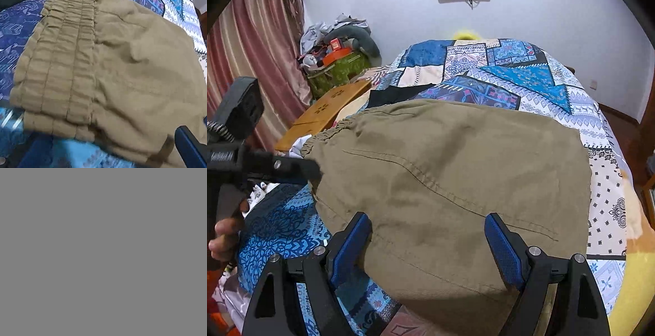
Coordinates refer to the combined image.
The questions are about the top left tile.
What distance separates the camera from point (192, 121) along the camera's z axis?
0.502 ft

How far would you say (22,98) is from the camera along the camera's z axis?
96mm

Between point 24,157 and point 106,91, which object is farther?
point 106,91

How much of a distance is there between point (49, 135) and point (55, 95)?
1.11 inches

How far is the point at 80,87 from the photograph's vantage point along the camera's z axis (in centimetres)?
11.2

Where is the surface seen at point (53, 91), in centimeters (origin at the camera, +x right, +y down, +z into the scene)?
(-3.4, 0.5, 10.4)

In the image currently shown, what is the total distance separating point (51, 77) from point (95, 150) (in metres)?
0.062

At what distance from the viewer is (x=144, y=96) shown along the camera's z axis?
0.133m

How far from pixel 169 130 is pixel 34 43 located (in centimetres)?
13.6

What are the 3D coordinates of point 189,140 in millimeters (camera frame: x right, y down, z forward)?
(55, 36, 87)

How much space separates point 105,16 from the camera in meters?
0.162

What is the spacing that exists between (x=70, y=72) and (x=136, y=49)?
0.225 feet

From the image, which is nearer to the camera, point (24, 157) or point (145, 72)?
point (24, 157)

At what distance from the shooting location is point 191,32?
44.9cm

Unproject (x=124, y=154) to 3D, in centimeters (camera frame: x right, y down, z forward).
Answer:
(1.6, 5.4, 11.4)

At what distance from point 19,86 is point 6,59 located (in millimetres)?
58

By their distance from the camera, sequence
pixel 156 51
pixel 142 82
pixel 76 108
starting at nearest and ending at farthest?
pixel 76 108, pixel 142 82, pixel 156 51

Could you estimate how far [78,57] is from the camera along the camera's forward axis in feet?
0.405

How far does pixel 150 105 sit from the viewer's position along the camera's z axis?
0.429 ft

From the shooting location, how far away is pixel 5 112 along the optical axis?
0.108 metres

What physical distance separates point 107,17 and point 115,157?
0.450ft

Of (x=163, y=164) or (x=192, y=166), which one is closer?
(x=192, y=166)

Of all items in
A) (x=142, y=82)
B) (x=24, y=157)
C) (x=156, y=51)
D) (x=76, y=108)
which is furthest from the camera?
(x=156, y=51)
